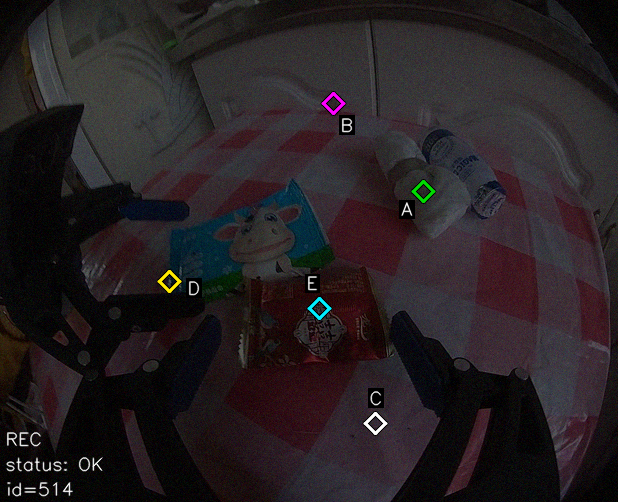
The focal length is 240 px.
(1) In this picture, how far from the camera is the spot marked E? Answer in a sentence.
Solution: The spot marked E appears at a camera distance of 11.6 cm.
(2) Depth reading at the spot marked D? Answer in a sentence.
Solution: Looking through the camera, the spot marked D is about 15.2 cm away.
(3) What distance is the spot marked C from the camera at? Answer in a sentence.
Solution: The photo places the spot marked C at a depth of 9.1 cm.
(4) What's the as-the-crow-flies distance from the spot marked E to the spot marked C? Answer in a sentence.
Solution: In the real scene, the spot marked E and the spot marked C are separated by 6.8 cm, point to point.
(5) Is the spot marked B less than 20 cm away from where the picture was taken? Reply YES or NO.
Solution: NO
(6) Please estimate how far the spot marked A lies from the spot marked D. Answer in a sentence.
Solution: Taking depth into account, the spot marked A and the spot marked D are 18.5 cm apart.
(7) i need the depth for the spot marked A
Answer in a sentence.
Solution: The photo places the spot marked A at a depth of 13.4 cm.
